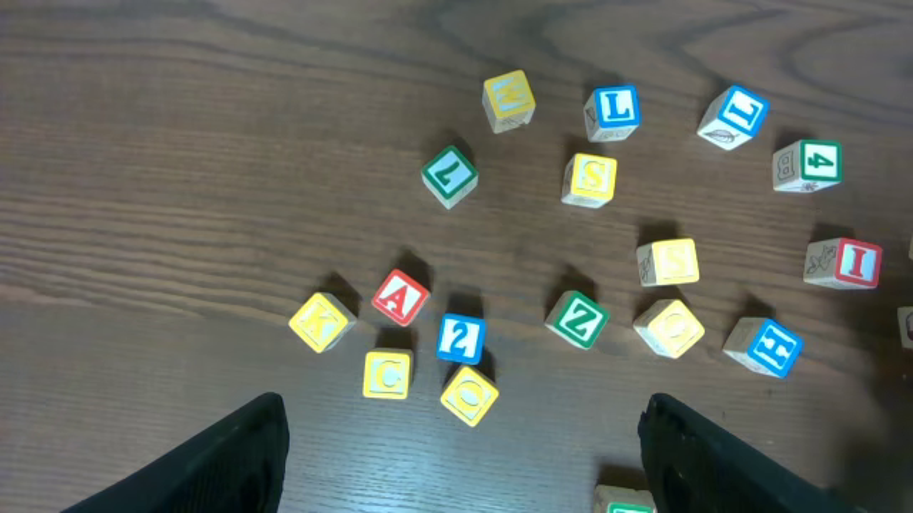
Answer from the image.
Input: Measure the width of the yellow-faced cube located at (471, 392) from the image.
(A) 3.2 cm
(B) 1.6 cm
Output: (A) 3.2 cm
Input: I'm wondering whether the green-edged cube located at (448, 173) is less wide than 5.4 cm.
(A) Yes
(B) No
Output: (A) Yes
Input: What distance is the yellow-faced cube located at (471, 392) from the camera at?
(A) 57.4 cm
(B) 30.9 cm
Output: (B) 30.9 cm
